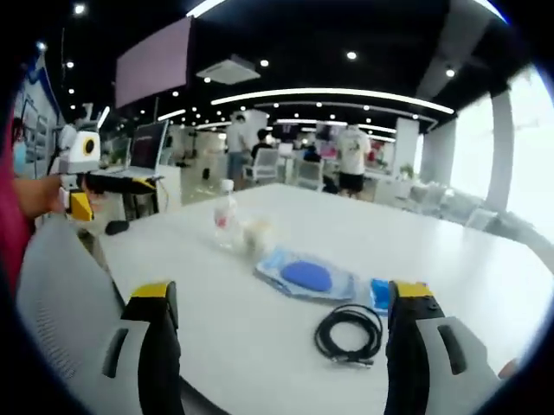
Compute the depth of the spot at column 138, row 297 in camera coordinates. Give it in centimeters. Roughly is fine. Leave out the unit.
7

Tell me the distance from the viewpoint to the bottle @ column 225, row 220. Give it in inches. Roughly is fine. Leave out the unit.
17

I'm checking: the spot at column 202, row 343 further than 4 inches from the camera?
yes

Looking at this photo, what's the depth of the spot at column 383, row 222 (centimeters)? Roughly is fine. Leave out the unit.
73

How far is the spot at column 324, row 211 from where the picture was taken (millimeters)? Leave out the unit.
830

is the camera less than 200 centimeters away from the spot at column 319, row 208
yes

